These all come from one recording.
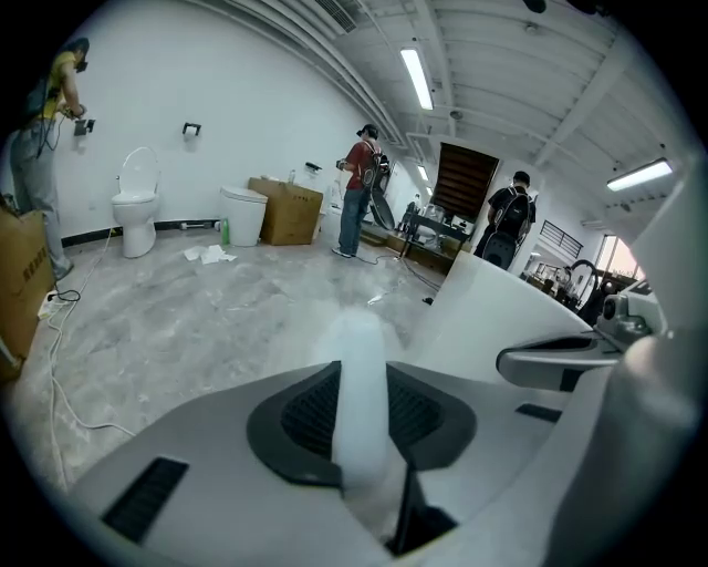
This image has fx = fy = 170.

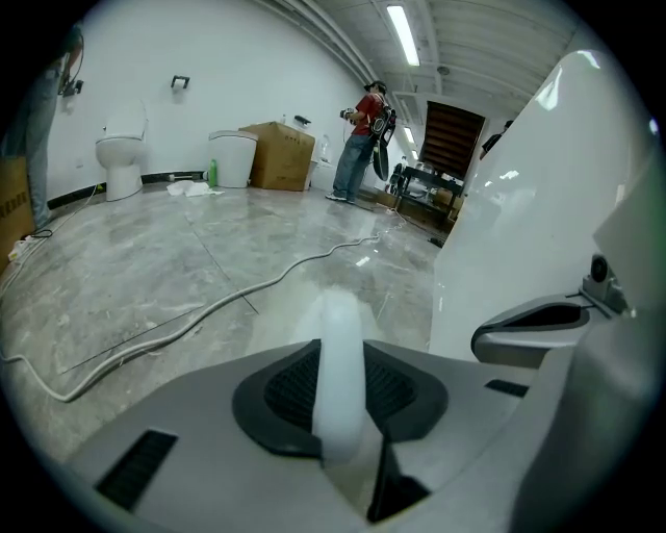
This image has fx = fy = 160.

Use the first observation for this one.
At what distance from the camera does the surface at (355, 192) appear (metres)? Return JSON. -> {"value_m": 1.75}
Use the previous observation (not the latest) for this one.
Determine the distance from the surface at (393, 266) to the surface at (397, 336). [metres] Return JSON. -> {"value_m": 1.50}
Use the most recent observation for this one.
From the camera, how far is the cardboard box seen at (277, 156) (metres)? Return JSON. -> {"value_m": 1.26}
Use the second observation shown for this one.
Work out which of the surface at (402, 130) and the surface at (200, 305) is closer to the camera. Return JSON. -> {"value": "surface at (200, 305)"}
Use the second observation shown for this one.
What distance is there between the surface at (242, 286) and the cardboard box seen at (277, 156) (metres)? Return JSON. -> {"value_m": 1.48}
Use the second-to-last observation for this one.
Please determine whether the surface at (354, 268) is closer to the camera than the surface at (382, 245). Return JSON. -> {"value": true}
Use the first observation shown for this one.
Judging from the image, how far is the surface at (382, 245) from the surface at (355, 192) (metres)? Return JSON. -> {"value_m": 1.83}
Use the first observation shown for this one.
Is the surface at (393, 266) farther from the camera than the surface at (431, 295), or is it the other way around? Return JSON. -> {"value": "surface at (393, 266)"}
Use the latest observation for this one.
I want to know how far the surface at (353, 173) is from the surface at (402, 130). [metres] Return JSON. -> {"value_m": 4.48}
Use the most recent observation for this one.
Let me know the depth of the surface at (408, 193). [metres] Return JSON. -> {"value_m": 3.29}
